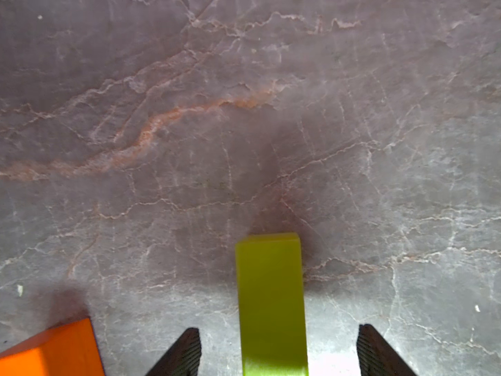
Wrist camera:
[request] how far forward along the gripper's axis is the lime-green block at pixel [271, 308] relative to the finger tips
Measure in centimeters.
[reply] 1.4
